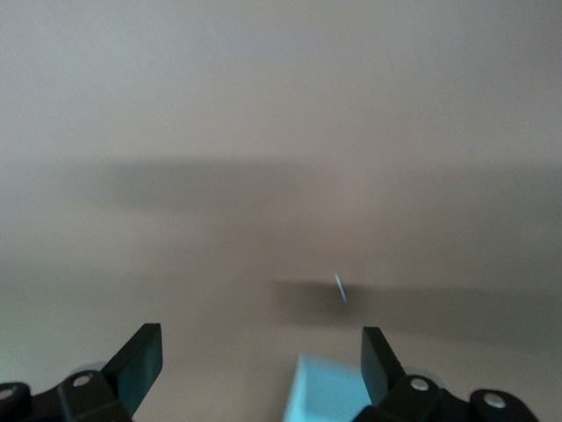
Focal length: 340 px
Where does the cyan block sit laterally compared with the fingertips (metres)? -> 0.039 m to the right.
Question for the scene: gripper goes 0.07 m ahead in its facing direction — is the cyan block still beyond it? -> No.
